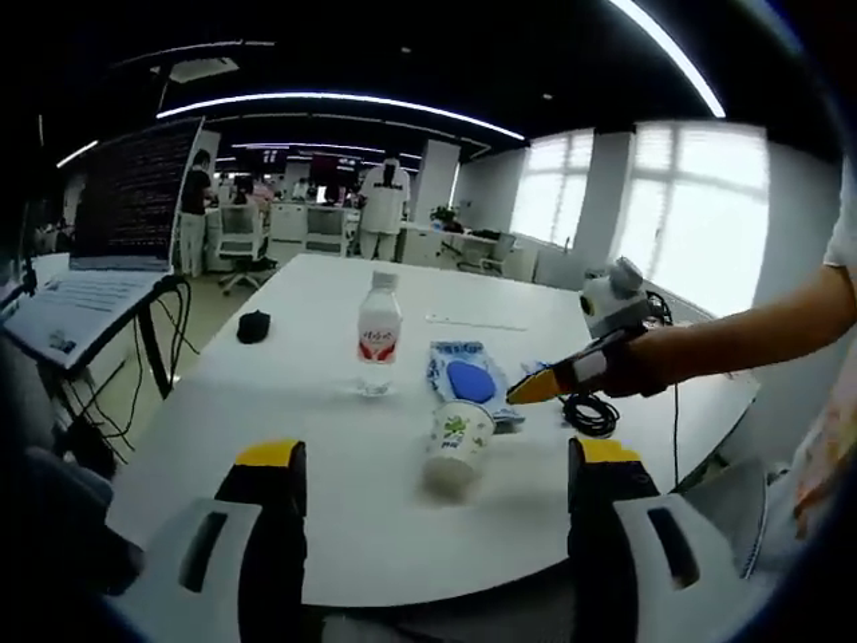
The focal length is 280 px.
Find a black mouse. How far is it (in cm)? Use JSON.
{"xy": [255, 324], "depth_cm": 43.8}
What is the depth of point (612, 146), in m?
2.531
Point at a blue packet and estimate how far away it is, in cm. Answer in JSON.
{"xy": [462, 371], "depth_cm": 47.2}
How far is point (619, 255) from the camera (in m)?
2.646
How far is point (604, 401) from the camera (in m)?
0.444
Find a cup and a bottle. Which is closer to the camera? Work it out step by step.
Cup: pixel (462, 432), depth ≈ 27.6 cm
Bottle: pixel (379, 324), depth ≈ 33.9 cm
Depths: 27.6 < 33.9
Answer: cup
